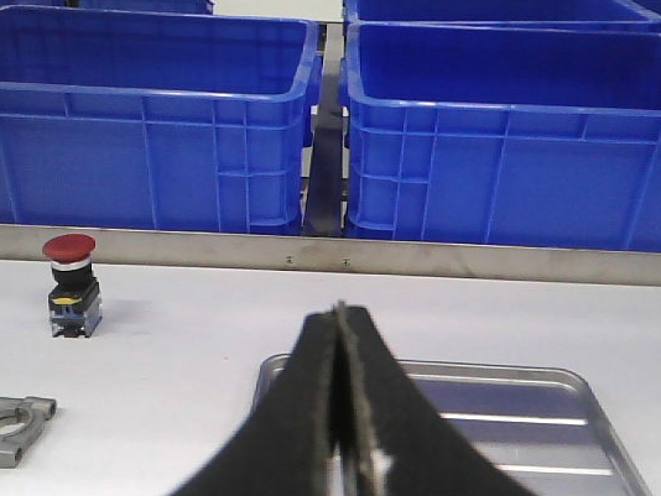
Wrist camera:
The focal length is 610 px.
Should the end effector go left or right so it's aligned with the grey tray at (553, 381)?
Right.
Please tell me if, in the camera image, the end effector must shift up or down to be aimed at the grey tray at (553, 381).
Down.
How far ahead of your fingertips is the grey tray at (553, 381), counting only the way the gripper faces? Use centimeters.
27.1 centimetres.
